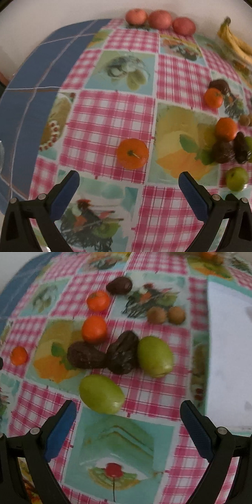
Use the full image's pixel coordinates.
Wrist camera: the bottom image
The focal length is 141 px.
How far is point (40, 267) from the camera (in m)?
0.344
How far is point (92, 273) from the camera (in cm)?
25.6
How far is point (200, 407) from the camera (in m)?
0.146
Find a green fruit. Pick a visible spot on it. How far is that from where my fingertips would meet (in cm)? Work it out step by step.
Where the fingertips would meet: pixel (128, 402), depth ~ 12.9 cm
Green fruit: pixel (101, 394), depth ~ 13.5 cm
Forward = object depth - fingertip depth = 13.5 - 12.9 = 0.6 cm
Right of the fingertips ~ -2.6 cm
Down from the fingertips ~ -0.6 cm
Distance = sqrt(forward**2 + right**2 + down**2) = sqrt(0.6**2 + (-2.6)**2 + (-0.6)**2) = 2.7 cm
